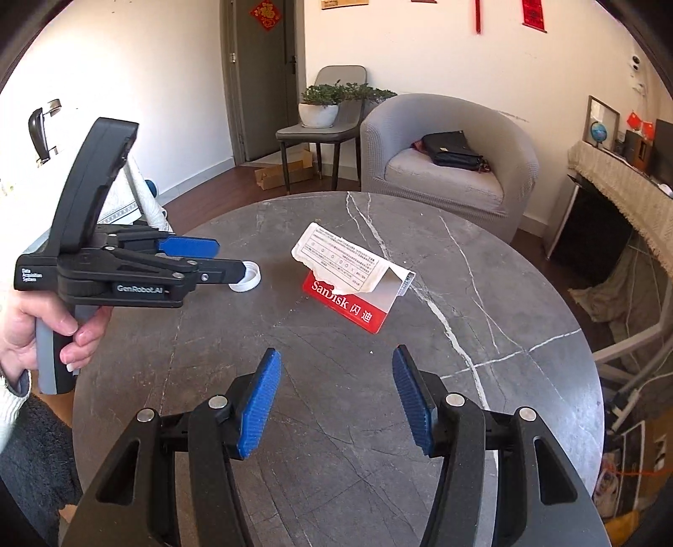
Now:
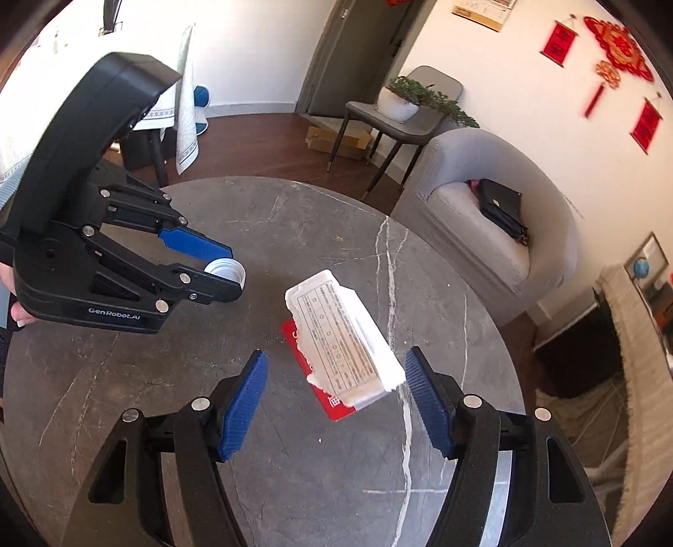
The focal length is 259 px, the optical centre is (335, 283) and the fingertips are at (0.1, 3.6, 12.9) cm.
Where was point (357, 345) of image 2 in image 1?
[356, 251]
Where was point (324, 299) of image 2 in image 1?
[319, 239]
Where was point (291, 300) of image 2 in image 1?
[297, 254]
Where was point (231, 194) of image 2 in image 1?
[220, 229]
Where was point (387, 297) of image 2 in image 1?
[374, 240]
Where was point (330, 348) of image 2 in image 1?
[338, 264]
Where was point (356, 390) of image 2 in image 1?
[369, 279]
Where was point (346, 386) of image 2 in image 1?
[361, 280]
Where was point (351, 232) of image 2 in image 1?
[325, 213]
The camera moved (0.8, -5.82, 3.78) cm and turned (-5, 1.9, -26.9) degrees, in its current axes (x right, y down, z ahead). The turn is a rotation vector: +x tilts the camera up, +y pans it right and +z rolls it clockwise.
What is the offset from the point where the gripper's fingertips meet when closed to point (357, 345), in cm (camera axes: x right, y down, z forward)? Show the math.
Match in image 1: (356, 251)
Lens distortion: small
With the camera's turn undone = (356, 251) rotated by (5, -1.9, 26.9) degrees = (365, 240)
Disparity in y = 240 - 345 = -105 px
Pixels from centre = 240 - 283 = -43 px
Depth = (focal length * move down - pixels from centre * move ahead) / disparity = (259 * (-5.82) - (-43) * 3.78) / (-105) = (-1507.38 - (-162.54)) / (-105) = -1344.84 / (-105) = 12.8 cm
Right of the camera = (x - centre x) * depth / focal length = (357 - 335) * 12.8 / 259 = 1.1 cm
Down from the camera = (y - centre y) * depth / focal length = (345 - 283) * 12.8 / 259 = 3.1 cm
Offset = (right, down, depth) - fingertips = (1.1, 3.1, 12.8) - (0.1, 3.6, 12.9) = (1.0, -0.5, -0.1) cm
Would closing now pinch that exact spot? yes
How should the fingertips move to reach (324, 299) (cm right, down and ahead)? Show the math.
Match in image 1: (319, 239)
Lens distortion: small
With the camera's turn undone = (319, 239) rotated by (5, -1.9, 26.9) degrees = (338, 212)
Disparity in y = 212 - 299 = -87 px
Pixels from centre = 212 - 283 = -71 px
Depth = (focal length * move down - pixels from centre * move ahead) / disparity = (259 * (-5.82) - (-71) * 3.78) / (-87) = (-1507.38 - (-268.38)) / (-87) = -1239 / (-87) = 14.2 cm
Right of the camera = (x - centre x) * depth / focal length = (324 - 335) * 14.2 / 259 = -0.6 cm
Down from the camera = (y - centre y) * depth / focal length = (299 - 283) * 14.2 / 259 = 0.9 cm
Offset = (right, down, depth) - fingertips = (-0.6, 0.9, 14.2) - (0.1, 3.6, 12.9) = (-0.7, -2.7, 1.3) cm
Would closing now pinch that exact spot? no
